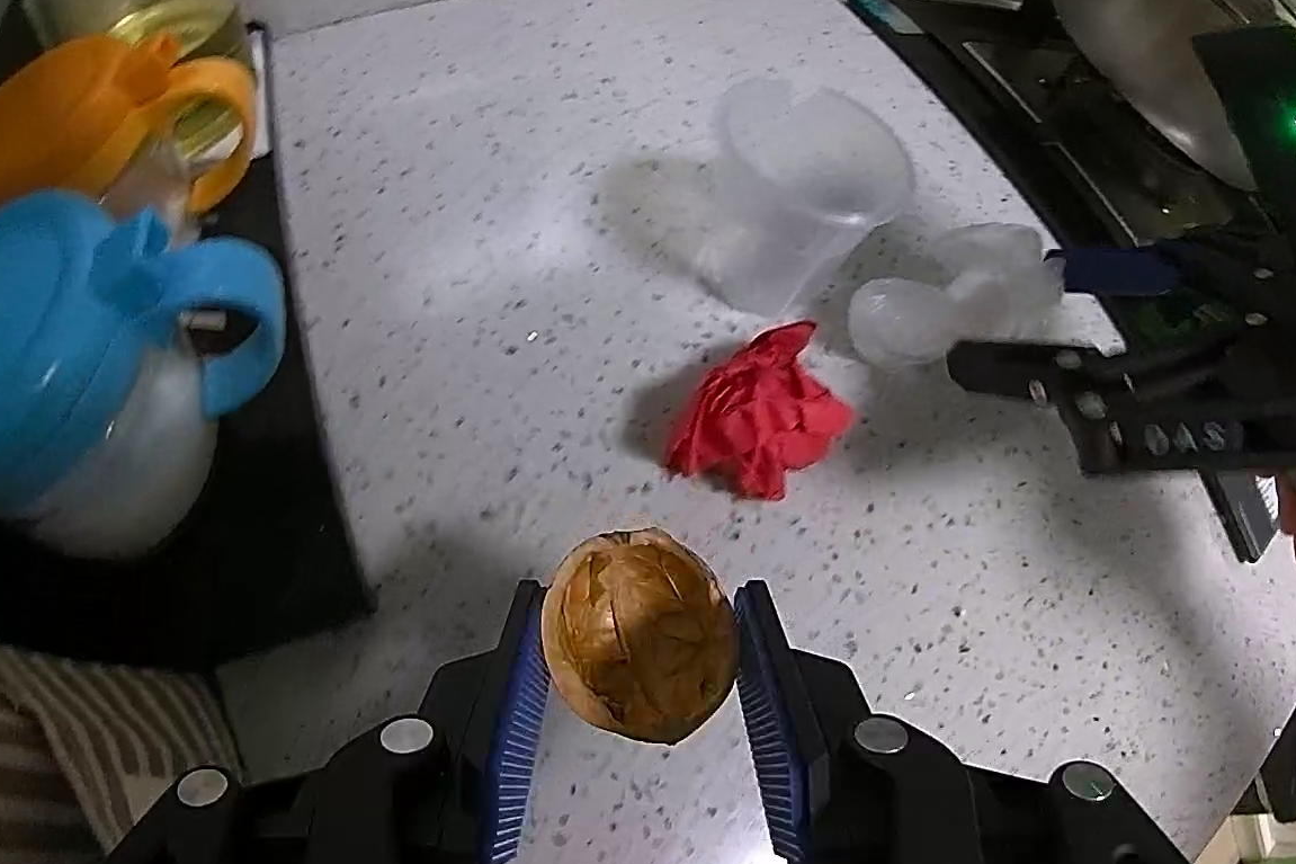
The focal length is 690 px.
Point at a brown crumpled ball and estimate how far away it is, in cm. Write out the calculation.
Position in the image: (641, 648)
Edge pixels: (565, 558), (711, 714)
Apparent size = sqrt((711 - 565)^2 + (714 - 558)^2) = 214 px
True size ≈ 3.6 cm
Depth = focal length * true size / apparent size = 690 * 3.6 / 214 = 11.6 cm
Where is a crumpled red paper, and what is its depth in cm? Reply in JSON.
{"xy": [753, 422], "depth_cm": 19.1}
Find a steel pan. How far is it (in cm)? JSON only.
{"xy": [1153, 11], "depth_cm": 22.5}
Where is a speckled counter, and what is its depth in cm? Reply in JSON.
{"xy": [523, 147], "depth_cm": 26.9}
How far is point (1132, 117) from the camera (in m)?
0.310
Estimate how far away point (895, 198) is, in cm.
19.7
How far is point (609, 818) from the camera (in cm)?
17.1
